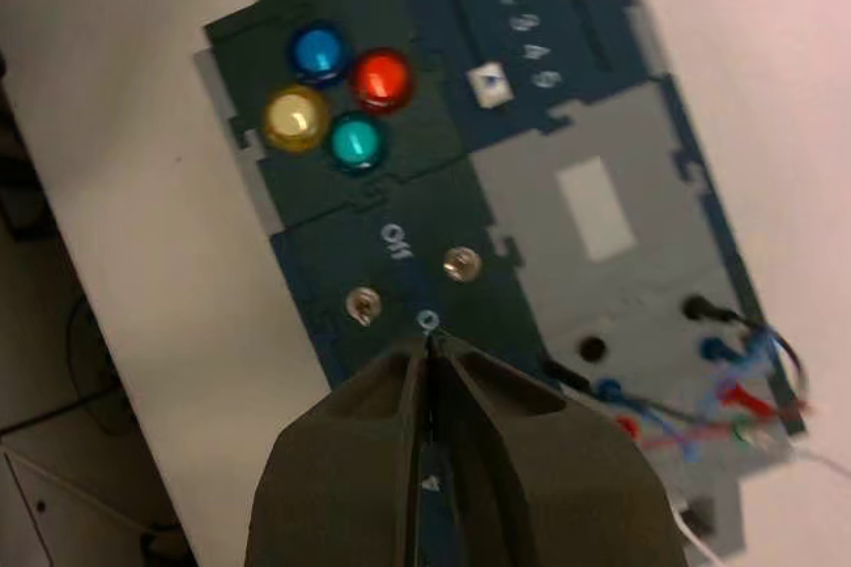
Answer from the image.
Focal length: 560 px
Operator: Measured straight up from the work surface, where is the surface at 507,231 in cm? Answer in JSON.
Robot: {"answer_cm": 8.5}
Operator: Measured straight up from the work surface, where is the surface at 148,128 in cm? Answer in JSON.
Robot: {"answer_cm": 0.0}
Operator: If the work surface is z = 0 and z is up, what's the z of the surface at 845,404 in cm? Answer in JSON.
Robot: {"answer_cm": 0.0}
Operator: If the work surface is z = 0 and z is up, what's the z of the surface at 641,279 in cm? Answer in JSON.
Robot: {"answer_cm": 8.4}
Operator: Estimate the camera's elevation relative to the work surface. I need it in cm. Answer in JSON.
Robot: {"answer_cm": 36.5}
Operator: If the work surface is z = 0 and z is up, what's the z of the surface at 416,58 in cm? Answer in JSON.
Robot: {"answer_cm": 8.7}
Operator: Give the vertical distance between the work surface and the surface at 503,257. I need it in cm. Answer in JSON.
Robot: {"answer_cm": 8.5}
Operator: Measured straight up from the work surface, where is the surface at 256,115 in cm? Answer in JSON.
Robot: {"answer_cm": 8.7}
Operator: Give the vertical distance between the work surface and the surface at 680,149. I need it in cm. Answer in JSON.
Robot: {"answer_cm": 8.4}
